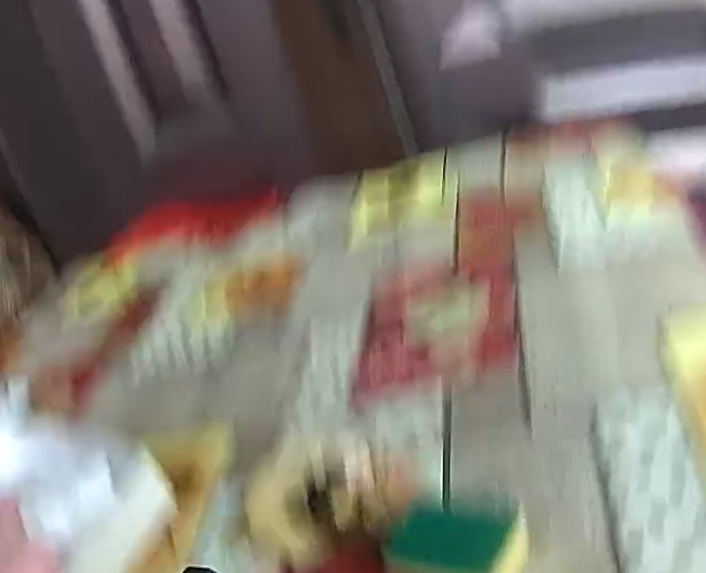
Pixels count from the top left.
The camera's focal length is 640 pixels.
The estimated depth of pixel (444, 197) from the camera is 648 mm.
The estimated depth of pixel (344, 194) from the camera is 764 mm.
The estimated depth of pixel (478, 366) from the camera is 402 mm.
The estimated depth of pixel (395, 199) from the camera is 697 mm.
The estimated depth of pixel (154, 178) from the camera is 1102 mm.
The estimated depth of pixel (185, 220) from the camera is 1126 mm.
